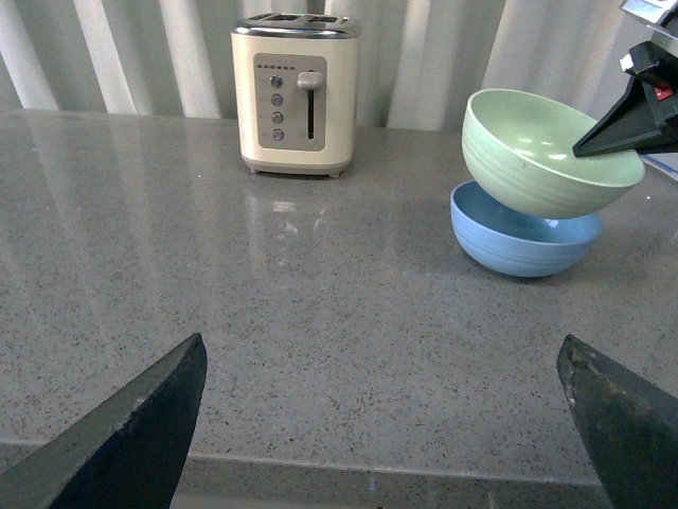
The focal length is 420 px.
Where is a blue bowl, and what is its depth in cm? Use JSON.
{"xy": [514, 243], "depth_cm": 34.0}
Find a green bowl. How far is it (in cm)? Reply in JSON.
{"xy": [519, 135], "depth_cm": 40.7}
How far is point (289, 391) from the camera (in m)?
0.271
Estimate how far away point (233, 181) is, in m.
0.555
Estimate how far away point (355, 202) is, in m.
0.515
